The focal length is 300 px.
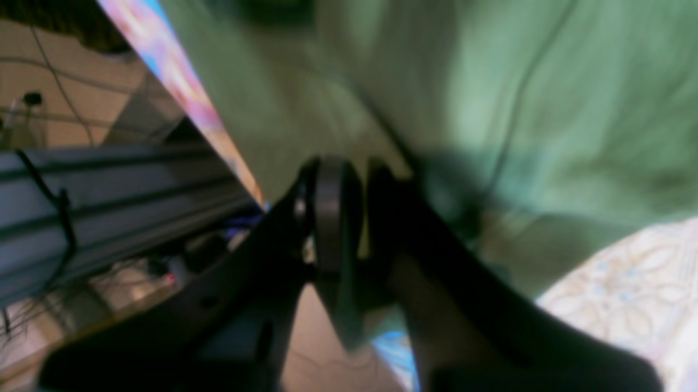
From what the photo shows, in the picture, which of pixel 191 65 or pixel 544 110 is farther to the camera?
pixel 191 65

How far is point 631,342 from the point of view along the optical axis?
4.04 inches

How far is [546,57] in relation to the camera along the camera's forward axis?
0.273 ft

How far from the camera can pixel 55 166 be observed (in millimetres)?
167

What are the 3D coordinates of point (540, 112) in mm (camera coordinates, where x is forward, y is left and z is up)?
(89, -57, 25)

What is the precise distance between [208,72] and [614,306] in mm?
177

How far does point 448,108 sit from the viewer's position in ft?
0.311

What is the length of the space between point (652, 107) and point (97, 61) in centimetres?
138.8

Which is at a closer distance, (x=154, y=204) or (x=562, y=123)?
(x=562, y=123)

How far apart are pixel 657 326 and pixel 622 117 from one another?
0.239ft

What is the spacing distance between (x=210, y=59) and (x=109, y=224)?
0.392 feet

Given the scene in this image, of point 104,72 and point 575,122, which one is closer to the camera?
point 575,122

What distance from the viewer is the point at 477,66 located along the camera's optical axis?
0.288ft

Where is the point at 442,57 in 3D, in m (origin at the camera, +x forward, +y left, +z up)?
(0.089, -0.028, 0.042)

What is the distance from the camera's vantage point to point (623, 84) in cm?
8.3

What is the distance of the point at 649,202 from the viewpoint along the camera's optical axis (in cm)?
9.1

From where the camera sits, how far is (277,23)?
0.352ft

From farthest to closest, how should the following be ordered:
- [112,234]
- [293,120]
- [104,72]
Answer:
1. [104,72]
2. [112,234]
3. [293,120]

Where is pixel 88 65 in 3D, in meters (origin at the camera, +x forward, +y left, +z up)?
(1.019, 0.904, 0.455)

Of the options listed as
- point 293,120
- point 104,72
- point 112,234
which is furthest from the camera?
point 104,72

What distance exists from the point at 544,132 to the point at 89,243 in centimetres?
22.2

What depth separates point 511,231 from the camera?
0.344 feet

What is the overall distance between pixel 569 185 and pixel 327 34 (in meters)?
0.094
